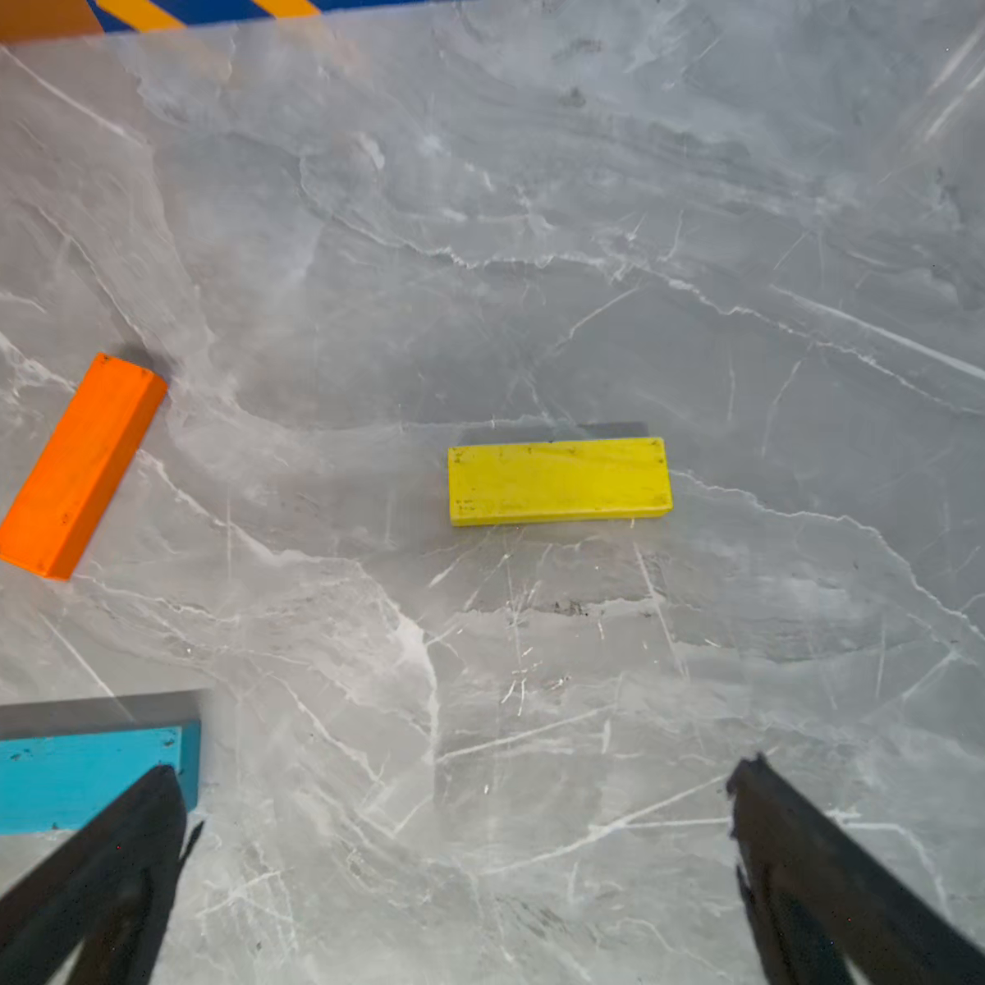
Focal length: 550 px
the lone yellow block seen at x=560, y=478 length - 89 mm
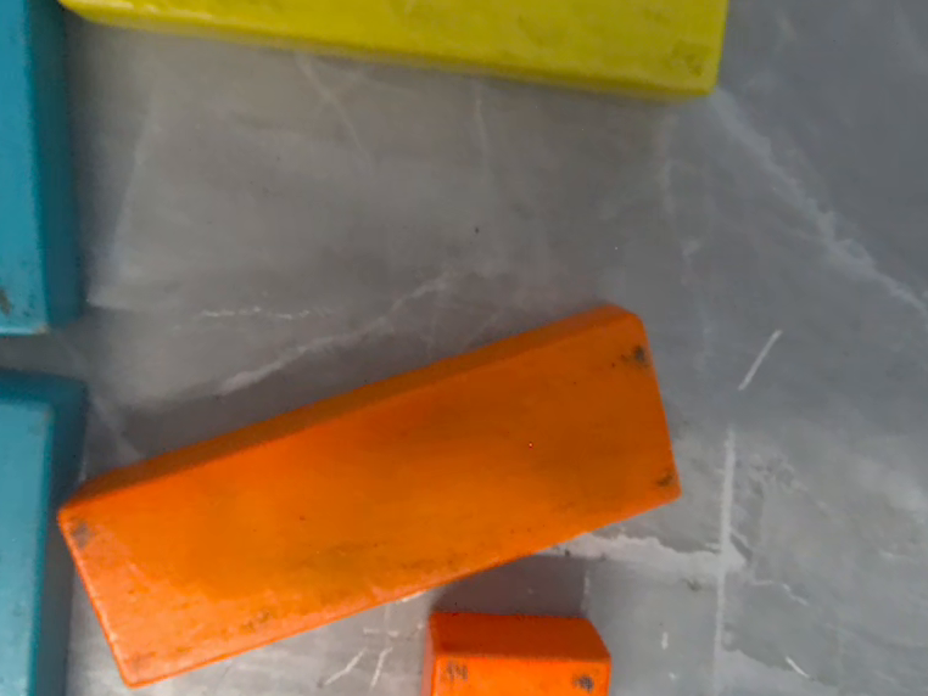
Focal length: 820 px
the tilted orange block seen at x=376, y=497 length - 90 mm
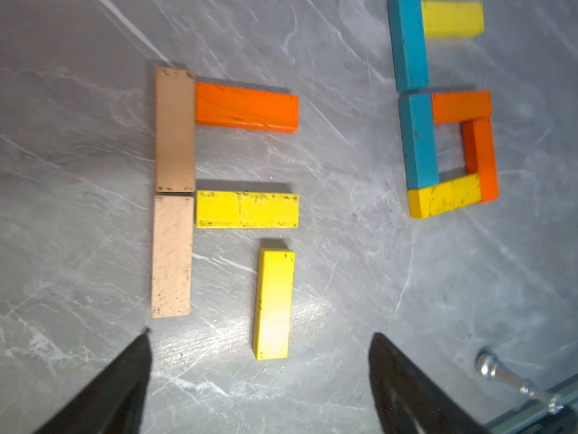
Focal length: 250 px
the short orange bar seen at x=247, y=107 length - 87 mm
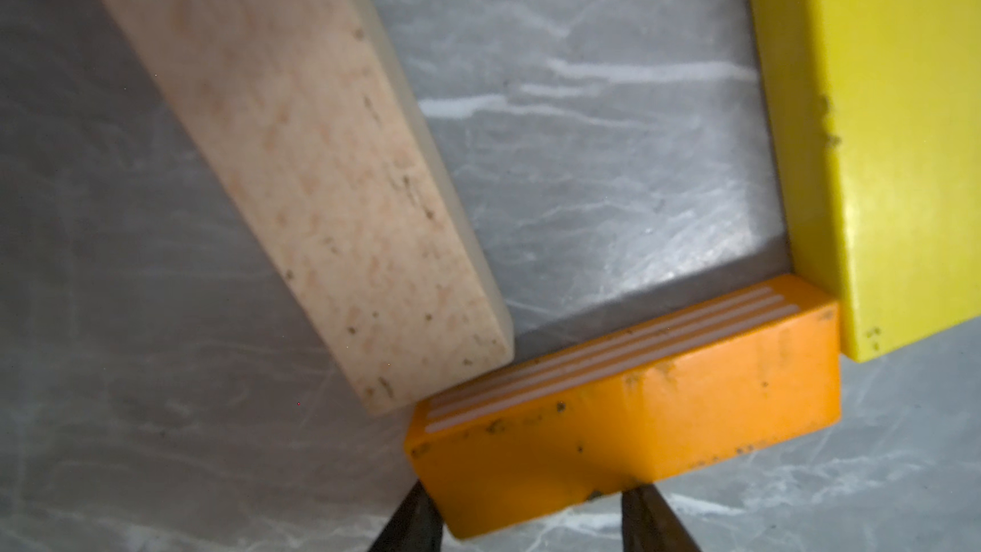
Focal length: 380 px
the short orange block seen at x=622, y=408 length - 86 mm
